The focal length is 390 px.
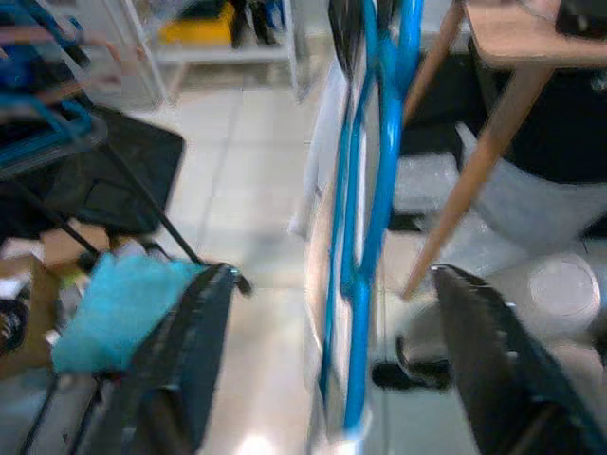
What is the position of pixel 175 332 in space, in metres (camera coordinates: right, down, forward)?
(-0.027, 0.022, 0.077)

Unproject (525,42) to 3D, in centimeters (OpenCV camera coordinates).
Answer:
(27.0, -22.8, 48.1)

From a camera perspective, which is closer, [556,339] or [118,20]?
[556,339]

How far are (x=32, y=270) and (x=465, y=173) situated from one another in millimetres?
1013

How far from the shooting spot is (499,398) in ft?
0.239

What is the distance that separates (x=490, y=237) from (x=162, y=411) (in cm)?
112.4

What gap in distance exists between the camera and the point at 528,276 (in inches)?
14.83

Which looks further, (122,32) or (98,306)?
(122,32)

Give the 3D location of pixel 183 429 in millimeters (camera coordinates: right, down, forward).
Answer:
(-23, 38, 71)

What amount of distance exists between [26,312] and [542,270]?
1.034 metres

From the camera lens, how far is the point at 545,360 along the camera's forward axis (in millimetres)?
69

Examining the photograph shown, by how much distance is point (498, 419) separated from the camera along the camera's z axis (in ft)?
0.243

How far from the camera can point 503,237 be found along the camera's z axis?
41.75 inches

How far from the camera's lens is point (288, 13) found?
4.316 feet

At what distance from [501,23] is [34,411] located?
3.874 ft

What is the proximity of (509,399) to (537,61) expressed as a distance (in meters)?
0.522

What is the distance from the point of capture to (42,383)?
90.2 cm

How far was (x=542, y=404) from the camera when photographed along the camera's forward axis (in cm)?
6.4

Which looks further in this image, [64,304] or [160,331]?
[64,304]

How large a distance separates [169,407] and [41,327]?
1.088 meters

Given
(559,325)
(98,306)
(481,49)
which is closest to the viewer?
(559,325)

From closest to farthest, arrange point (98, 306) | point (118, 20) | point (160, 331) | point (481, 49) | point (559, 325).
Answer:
1. point (160, 331)
2. point (559, 325)
3. point (481, 49)
4. point (98, 306)
5. point (118, 20)

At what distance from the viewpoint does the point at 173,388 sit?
66 millimetres
